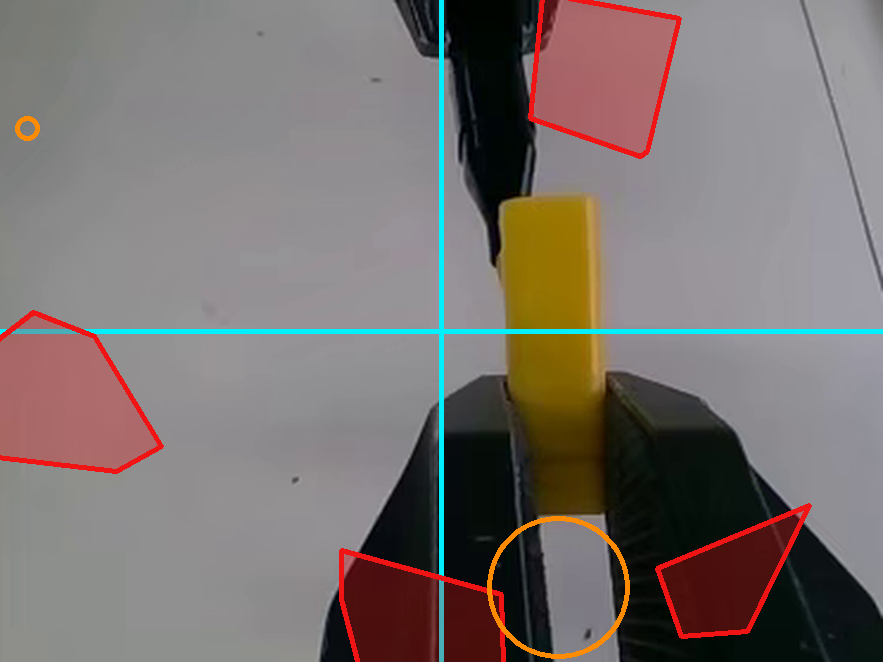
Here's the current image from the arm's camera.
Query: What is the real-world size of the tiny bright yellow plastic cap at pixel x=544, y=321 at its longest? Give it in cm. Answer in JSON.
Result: {"estimate_cm": 3.2}
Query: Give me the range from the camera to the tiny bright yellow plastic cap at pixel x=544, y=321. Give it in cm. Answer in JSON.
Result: {"estimate_cm": 9.6}
